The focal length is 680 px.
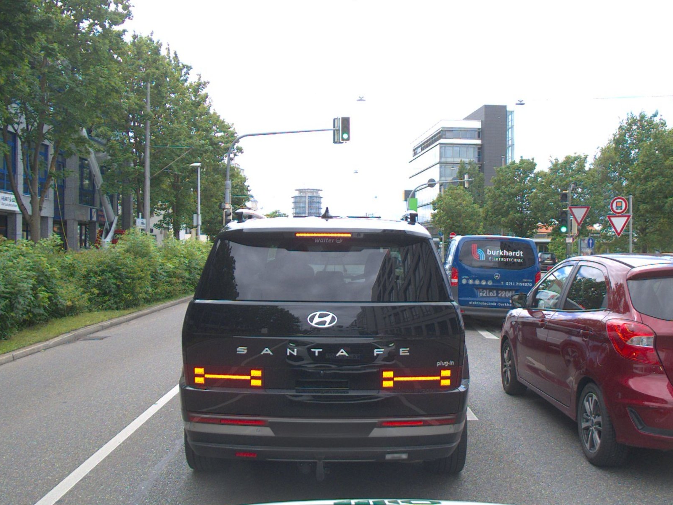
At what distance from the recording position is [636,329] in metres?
4.55

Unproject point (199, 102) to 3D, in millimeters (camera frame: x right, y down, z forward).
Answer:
(-9435, -9829, 46809)

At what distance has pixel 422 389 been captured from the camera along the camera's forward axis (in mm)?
3674

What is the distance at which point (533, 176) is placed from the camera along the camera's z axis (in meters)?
64.0

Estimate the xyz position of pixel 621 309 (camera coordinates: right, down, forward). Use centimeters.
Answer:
(208, 39, 493)

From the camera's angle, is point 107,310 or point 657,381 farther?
point 107,310

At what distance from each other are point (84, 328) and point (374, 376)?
10.8 metres

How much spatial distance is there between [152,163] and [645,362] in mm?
41417

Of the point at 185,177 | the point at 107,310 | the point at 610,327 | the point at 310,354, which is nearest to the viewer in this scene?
the point at 310,354

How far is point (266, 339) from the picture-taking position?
3.72 metres

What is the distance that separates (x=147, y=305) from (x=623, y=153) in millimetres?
53048

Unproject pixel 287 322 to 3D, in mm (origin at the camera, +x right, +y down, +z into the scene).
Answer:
(-266, 365, 3701)

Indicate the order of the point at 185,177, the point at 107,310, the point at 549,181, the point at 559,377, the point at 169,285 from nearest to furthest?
the point at 559,377, the point at 107,310, the point at 169,285, the point at 185,177, the point at 549,181

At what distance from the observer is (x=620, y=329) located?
4.74m

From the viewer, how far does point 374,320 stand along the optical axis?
3.70 metres

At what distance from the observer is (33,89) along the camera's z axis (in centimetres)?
2403

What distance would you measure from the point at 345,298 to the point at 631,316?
2.22 metres

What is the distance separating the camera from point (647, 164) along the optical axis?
43565 mm

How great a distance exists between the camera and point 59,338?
12.0 meters

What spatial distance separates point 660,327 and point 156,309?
48.4 feet

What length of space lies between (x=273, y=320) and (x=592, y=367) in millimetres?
2655

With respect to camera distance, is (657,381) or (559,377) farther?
(559,377)
